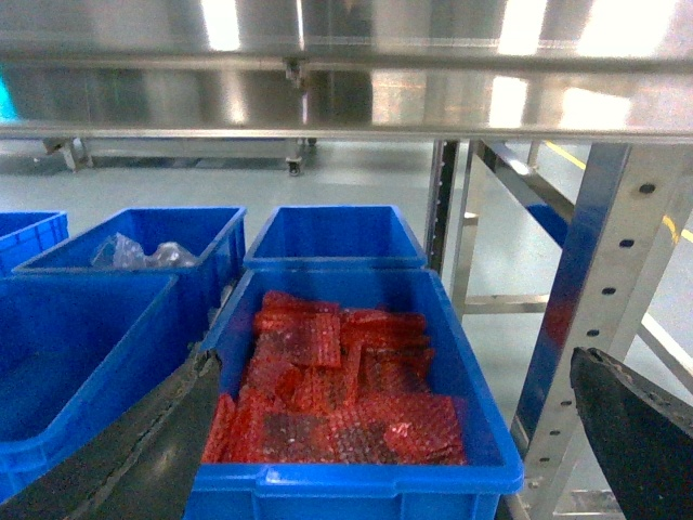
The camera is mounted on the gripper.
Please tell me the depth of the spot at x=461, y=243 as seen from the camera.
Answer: I'd say 107.0 centimetres.
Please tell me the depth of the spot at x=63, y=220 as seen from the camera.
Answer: I'd say 120.8 centimetres.
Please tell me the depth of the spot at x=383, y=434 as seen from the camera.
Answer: I'd say 51.1 centimetres.
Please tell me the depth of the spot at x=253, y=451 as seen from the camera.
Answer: I'd say 45.3 centimetres.
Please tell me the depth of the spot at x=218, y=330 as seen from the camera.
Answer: I'd say 58.5 centimetres.
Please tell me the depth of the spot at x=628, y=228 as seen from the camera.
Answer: I'd say 35.9 centimetres.
